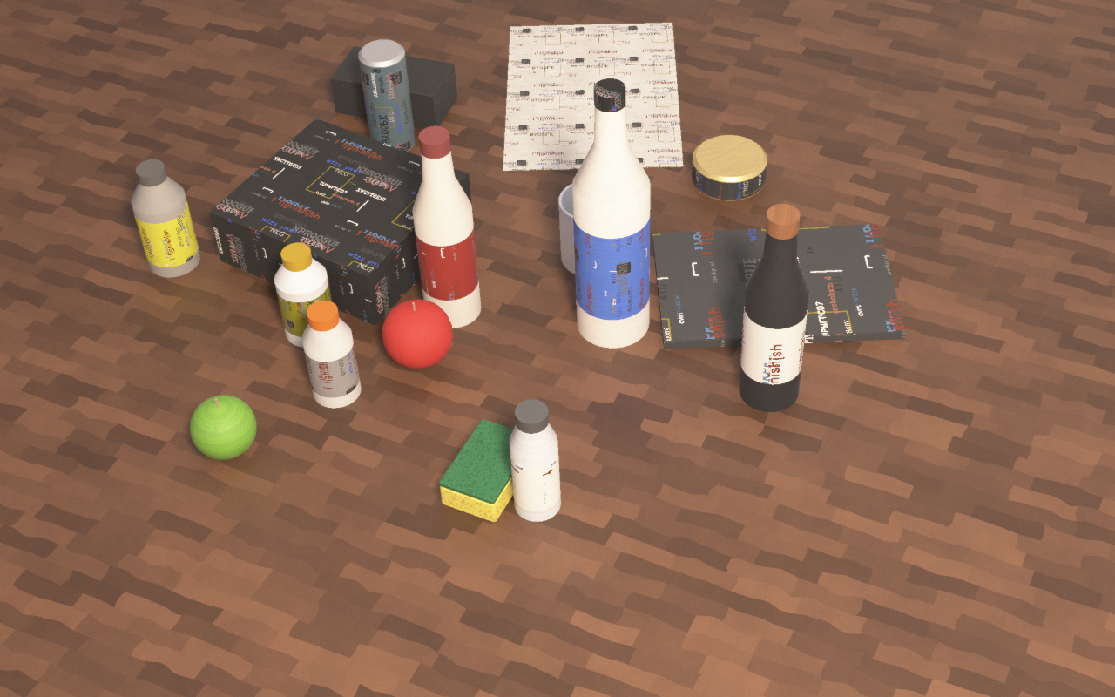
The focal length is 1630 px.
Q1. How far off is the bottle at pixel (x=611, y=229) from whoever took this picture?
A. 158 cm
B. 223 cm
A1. A

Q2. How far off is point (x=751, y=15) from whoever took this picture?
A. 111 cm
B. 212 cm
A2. B

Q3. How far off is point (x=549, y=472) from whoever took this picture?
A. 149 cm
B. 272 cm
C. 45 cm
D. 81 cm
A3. A

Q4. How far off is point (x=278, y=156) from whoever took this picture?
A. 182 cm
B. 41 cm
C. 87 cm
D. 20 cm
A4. A

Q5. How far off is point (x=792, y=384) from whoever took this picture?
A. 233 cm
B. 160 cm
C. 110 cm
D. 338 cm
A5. B

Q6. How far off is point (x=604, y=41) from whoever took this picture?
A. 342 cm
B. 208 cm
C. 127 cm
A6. B

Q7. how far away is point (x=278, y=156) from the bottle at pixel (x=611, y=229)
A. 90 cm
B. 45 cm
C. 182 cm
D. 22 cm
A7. B

